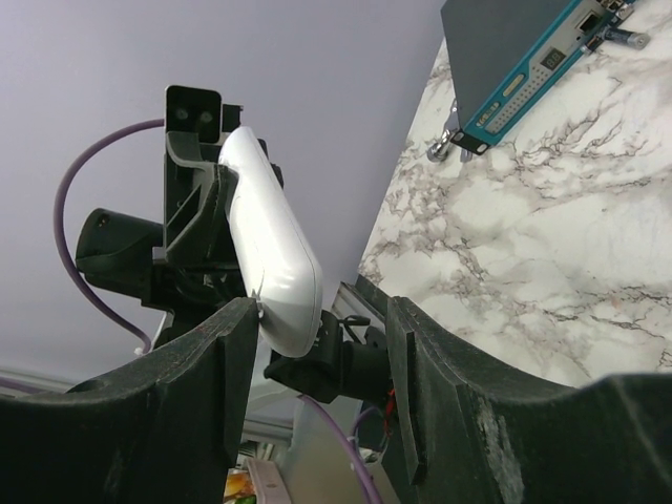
Q: What distance is the surface at (384, 318) from the camera at, in m?
A: 0.57m
Q: How much further from the lens than the surface at (652, 305) is the surface at (43, 377), in m?
A: 0.47m
Q: Of the surface at (40, 290) and the surface at (563, 19), which sits deeper in the scene?
A: the surface at (40, 290)
Q: whether the surface at (591, 139) is farther from the viewer than the surface at (624, 442)
Write 1 for yes and 0 for no.
A: 1
